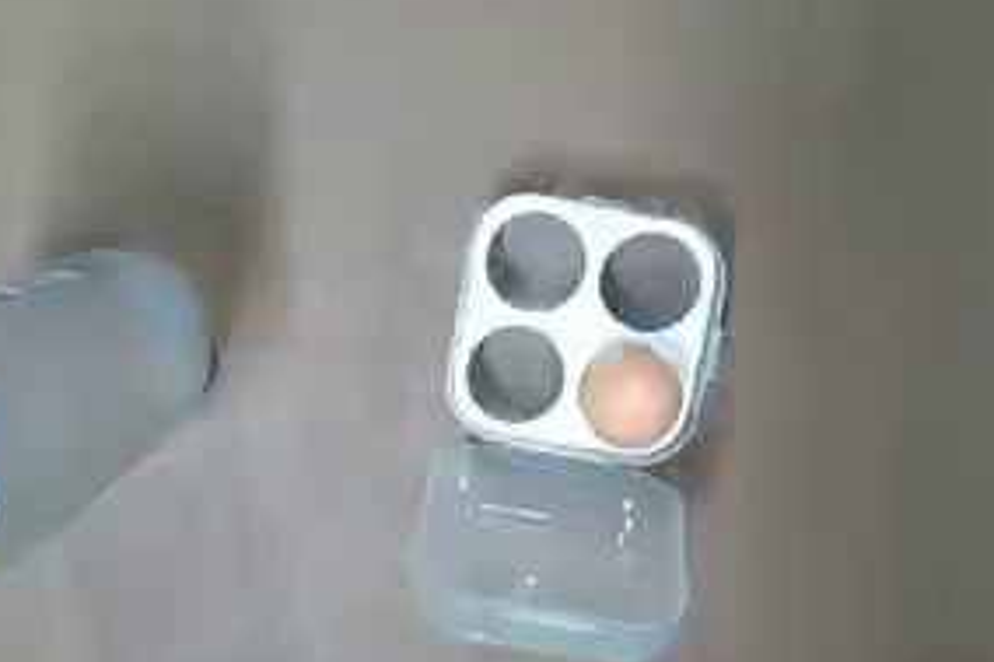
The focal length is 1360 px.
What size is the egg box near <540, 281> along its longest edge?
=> about 18.4 centimeters
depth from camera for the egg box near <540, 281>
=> about 56.7 centimeters
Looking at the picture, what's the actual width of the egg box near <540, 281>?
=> about 9.5 centimeters
